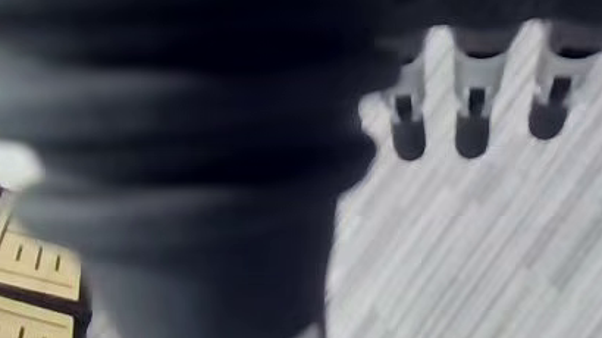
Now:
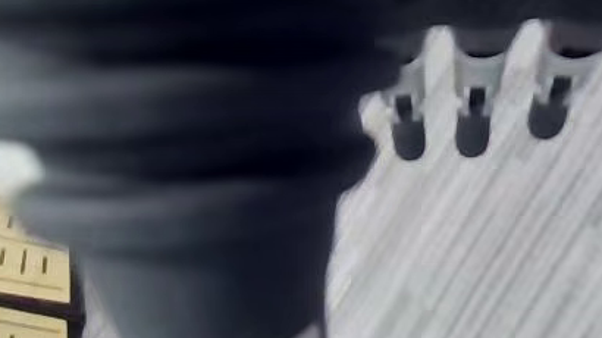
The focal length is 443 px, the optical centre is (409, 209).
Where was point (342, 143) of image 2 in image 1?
on the gripper
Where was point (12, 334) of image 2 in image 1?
[23, 326]
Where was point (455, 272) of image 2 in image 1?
[416, 298]
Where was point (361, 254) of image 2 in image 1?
[341, 276]
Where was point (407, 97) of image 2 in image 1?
on the gripper
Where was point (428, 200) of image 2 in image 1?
[400, 231]
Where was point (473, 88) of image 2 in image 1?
on the gripper
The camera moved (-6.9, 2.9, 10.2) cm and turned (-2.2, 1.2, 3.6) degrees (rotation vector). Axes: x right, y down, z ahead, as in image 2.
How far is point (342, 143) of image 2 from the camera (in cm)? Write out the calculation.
Match in image 1: it moves with the camera, so can't triangulate
Estimated depth ≈ 6.2 cm
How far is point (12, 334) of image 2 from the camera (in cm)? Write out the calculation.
Match in image 1: (23, 326)
Lens distortion: small
Without the rotation = (23, 326) rotated by (2.2, -1.2, -3.6) degrees = (18, 334)
Parallax in x = 18 - 12 = 6 px, too small to triangulate
Estimated depth ≈ 145.1 cm
